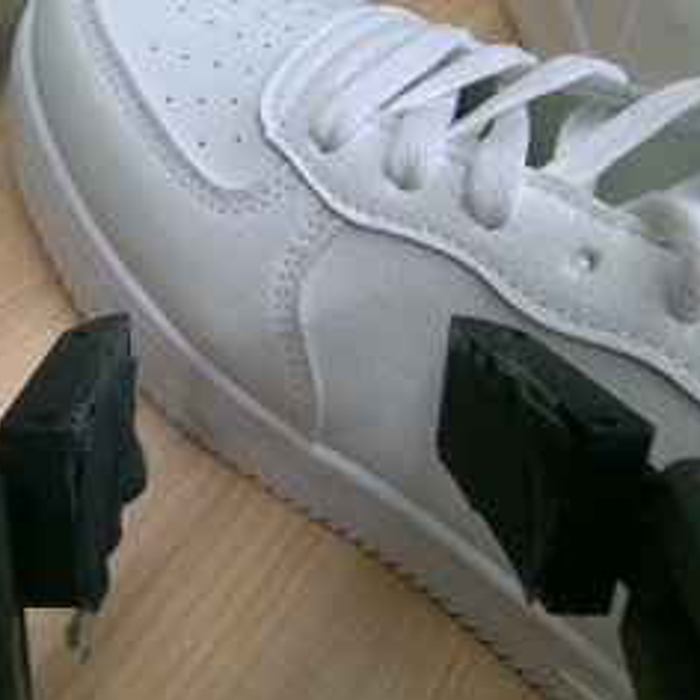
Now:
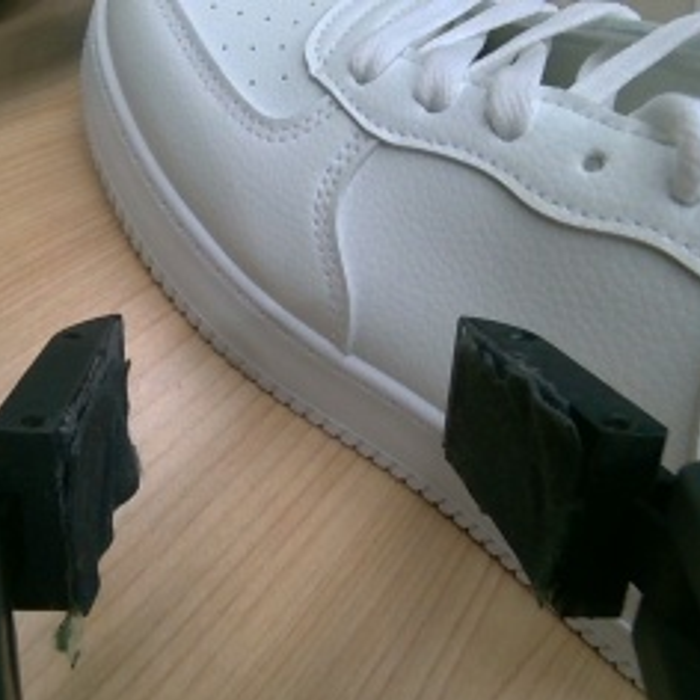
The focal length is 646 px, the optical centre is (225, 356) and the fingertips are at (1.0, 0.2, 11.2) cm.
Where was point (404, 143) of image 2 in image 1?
[375, 225]
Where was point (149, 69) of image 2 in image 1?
[83, 121]
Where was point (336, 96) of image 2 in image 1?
[297, 165]
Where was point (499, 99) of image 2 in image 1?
[480, 182]
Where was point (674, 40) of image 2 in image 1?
[668, 114]
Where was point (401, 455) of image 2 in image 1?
[372, 533]
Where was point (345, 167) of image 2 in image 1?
[309, 248]
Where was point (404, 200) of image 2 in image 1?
[375, 286]
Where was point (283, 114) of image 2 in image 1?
[237, 183]
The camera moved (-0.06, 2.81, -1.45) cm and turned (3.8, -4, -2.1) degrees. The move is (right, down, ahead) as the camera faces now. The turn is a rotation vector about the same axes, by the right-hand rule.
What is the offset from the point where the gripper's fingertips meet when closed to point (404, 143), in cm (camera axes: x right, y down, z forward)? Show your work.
In image 1: (375, 225)
Lens distortion: small
Without the rotation = (375, 225) rotated by (-3.8, 4, 2.1) degrees = (425, 273)
Shift in y = 273 − 143 = 130 px
Pixels from centre = 273 − 356 = -83 px
Depth = (focal length × move down − pixels from centre × move ahead) ÷ shift = (646 × 2.81 − (-83) × (-1.45)) ÷ 130 = (1815.26 − 120.35) ÷ 130 = 1694.91 ÷ 130 = 13.0 cm
Right of the camera = (x − centre x) × depth ÷ focal length = (404 − 225) × 13.0 ÷ 646 = 3.6 cm
Down from the camera = (y − centre y) × depth ÷ focal length = (143 − 356) × 13.0 ÷ 646 = -4.3 cm
From the fingertips = (right, down, depth) − fingertips = (3.6, -4.3, 13.0) − (1.0, 0.2, 11.2) = (2.6, -4.5, 1.8) cm
Between the fingers? no
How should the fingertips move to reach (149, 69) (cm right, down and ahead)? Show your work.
In image 1: (83, 121)
Lens distortion: small
Without the rotation = (83, 121) rotated by (-3.8, 4, 2.1) degrees = (140, 167)
Shift in y = 167 − 69 = 98 px
Pixels from centre = 167 − 356 = -189 px
Depth = (focal length × move down − pixels from centre × move ahead) ÷ shift = (646 × 2.81 − (-189) × (-1.45)) ÷ 98 = (1815.26 − 274.05) ÷ 98 = 1541.21 ÷ 98 = 15.7 cm
Right of the camera = (x − centre x) × depth ÷ focal length = (149 − 225) × 15.7 ÷ 646 = -1.8 cm
Down from the camera = (y − centre y) × depth ÷ focal length = (69 − 356) × 15.7 ÷ 646 = -7.0 cm
From the fingertips = (right, down, depth) − fingertips = (-1.8, -7.0, 15.7) − (1.0, 0.2, 11.2) = (-2.8, -7.2, 4.5) cm
Between the fingers? no
